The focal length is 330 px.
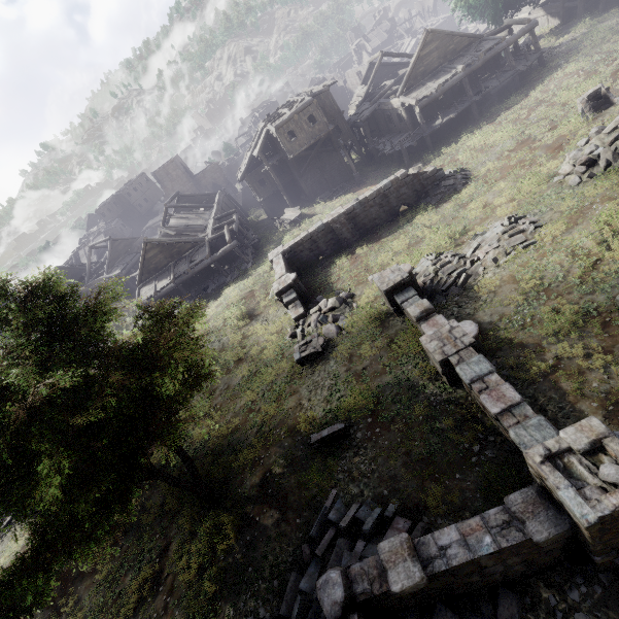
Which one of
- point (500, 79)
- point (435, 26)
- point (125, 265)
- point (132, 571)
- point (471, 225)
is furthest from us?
point (435, 26)

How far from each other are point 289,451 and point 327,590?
229 inches

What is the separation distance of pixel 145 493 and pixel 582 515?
1537 cm

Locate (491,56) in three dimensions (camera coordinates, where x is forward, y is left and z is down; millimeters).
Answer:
(27706, -15156, -21114)

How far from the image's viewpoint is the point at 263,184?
4215 cm

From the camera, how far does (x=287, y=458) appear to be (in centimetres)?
1179

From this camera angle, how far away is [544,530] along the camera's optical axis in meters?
5.60

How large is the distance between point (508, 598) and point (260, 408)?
1047 cm

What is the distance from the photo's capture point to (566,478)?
5.44m

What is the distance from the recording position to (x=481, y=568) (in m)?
6.02

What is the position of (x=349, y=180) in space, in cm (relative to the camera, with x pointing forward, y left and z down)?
(3663, -441, -1429)

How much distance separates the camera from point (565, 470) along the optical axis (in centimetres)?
553

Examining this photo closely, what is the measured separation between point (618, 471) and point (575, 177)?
14.2 m

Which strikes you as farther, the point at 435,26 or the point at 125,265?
the point at 435,26

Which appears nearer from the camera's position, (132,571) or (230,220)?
(132,571)

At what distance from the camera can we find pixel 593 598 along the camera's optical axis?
19.9 feet

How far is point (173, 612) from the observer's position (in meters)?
9.72

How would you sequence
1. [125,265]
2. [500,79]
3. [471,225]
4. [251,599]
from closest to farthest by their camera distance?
[251,599] < [471,225] < [500,79] < [125,265]

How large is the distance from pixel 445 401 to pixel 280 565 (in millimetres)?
6784

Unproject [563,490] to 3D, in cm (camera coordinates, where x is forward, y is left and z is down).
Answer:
(506, -382, 273)

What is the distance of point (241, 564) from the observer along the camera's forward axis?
378 inches

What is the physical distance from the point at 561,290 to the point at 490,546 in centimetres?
886

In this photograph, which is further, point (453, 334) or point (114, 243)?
point (114, 243)
